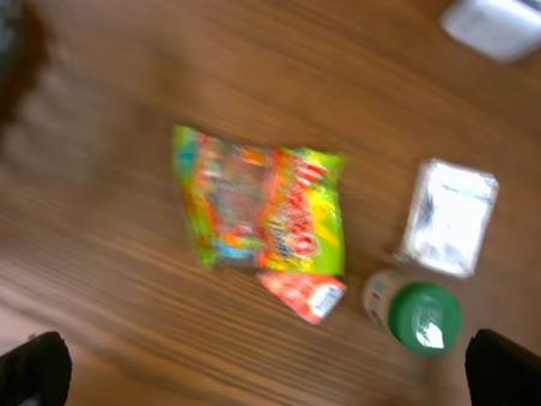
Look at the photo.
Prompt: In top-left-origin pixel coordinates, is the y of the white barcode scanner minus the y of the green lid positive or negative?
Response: Negative.

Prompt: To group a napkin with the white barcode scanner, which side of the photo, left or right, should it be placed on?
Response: Right.

